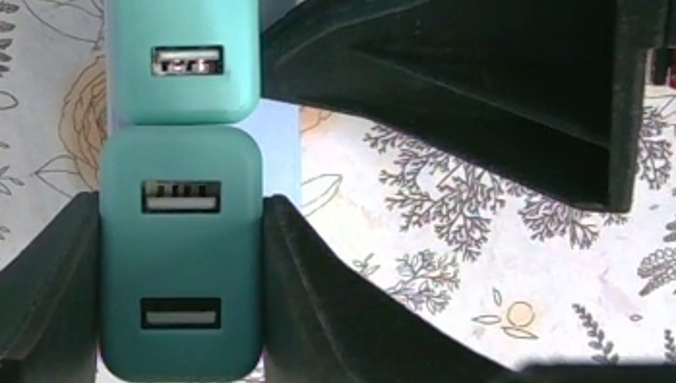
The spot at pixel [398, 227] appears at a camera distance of 231 millimetres.
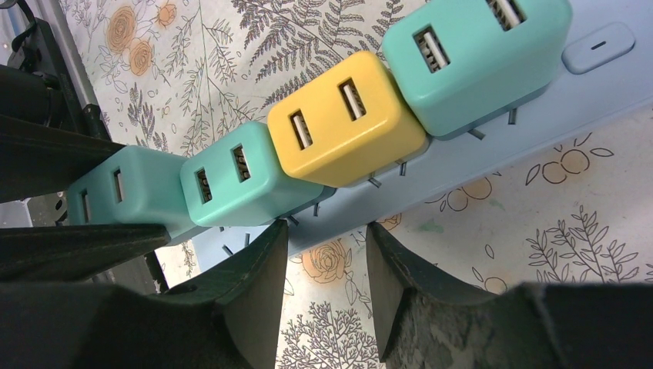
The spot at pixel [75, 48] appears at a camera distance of 304 millimetres.
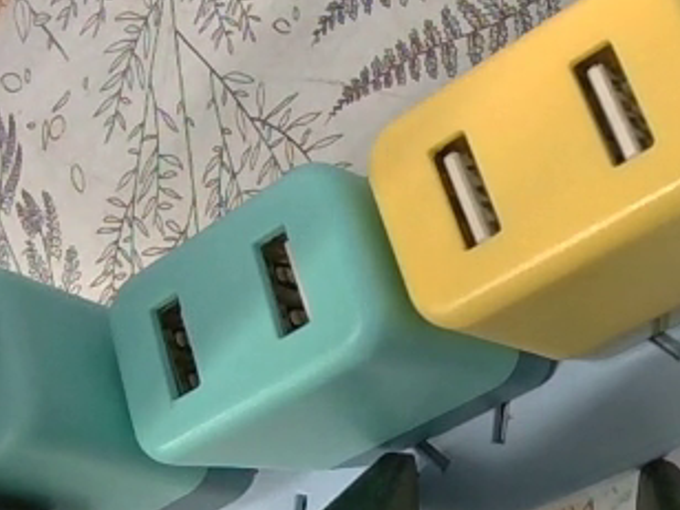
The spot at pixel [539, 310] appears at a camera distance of 102 millimetres.
